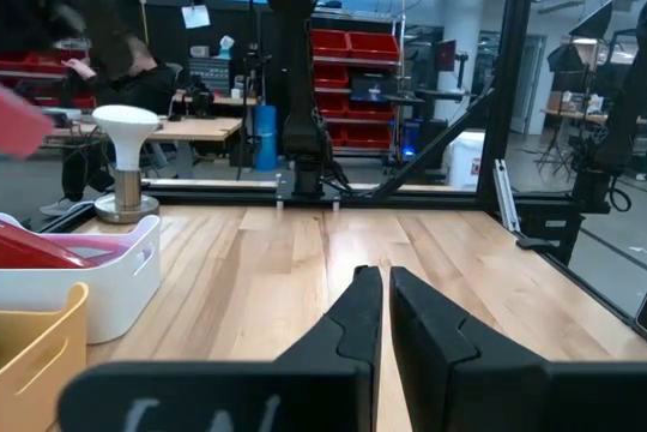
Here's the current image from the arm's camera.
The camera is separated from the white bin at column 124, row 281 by 36.3 cm.
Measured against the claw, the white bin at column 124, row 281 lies left.
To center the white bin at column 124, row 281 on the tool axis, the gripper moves 22.6 cm left and 12.4 cm down.
